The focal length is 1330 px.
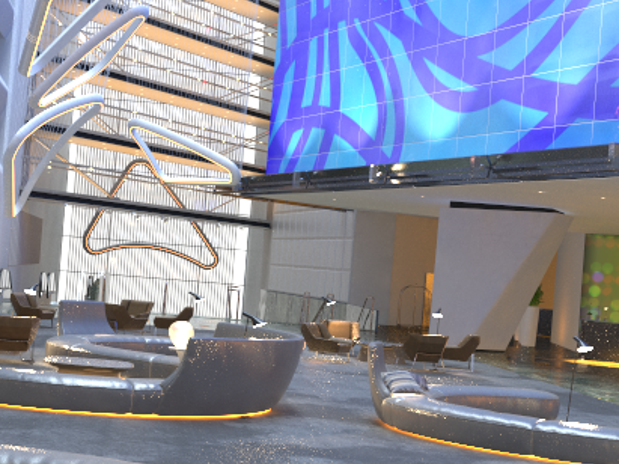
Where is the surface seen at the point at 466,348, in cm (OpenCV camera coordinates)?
(325, 246, 2867)

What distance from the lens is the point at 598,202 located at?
113 feet

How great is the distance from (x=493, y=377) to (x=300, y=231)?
32.2 metres

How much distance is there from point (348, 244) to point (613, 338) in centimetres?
1542

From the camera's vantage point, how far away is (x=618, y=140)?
2905 centimetres

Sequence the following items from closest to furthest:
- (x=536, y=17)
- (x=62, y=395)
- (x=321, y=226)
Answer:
(x=62, y=395) → (x=536, y=17) → (x=321, y=226)

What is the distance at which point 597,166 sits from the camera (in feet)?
93.1

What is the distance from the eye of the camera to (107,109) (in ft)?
173

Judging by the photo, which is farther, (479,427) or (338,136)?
(338,136)

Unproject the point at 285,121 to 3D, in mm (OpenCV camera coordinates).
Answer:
(-832, -3712, 45184)

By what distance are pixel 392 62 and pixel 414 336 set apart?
13.4 m

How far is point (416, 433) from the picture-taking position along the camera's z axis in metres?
15.9

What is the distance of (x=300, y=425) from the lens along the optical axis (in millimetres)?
16037

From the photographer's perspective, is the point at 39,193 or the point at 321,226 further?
the point at 321,226

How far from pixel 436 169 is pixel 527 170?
2737mm

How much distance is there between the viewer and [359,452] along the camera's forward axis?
14.1 meters

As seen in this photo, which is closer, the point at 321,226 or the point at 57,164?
the point at 57,164

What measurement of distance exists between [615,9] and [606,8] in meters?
0.32

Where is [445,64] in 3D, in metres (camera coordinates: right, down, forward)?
(3.49, -4.39, 35.84)

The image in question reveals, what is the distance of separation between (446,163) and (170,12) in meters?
27.0

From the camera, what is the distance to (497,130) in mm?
33265

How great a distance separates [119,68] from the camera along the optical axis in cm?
5322

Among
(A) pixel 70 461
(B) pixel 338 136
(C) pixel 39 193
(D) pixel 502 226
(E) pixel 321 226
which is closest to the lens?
(A) pixel 70 461
